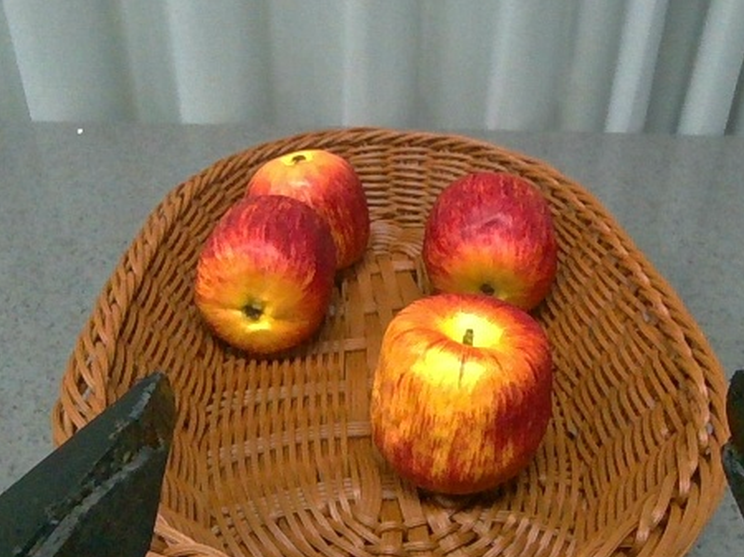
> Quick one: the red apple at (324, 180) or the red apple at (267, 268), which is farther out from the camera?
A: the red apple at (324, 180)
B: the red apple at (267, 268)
A
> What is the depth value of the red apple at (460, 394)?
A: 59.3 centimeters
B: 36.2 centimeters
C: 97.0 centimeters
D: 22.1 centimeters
D
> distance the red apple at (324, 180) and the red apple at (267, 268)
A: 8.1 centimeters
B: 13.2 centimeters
A
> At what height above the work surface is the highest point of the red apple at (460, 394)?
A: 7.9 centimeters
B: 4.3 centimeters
A
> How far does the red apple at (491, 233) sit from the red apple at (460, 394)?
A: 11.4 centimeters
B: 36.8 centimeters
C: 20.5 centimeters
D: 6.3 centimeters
A
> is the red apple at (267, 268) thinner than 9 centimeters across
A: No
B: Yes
B
